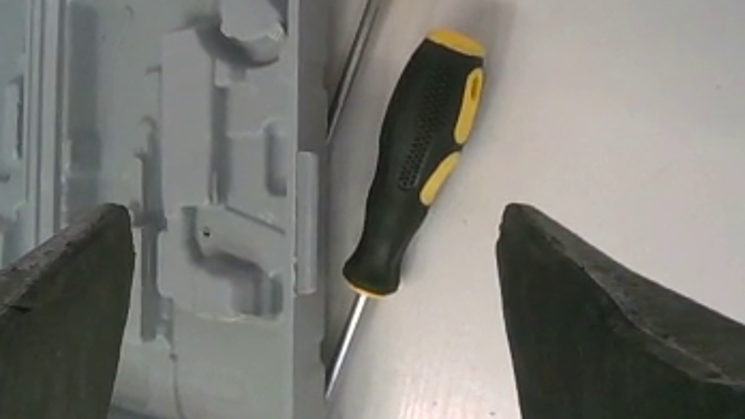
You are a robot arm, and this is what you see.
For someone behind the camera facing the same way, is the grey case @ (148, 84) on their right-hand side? No
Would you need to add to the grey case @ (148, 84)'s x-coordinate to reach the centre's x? Yes
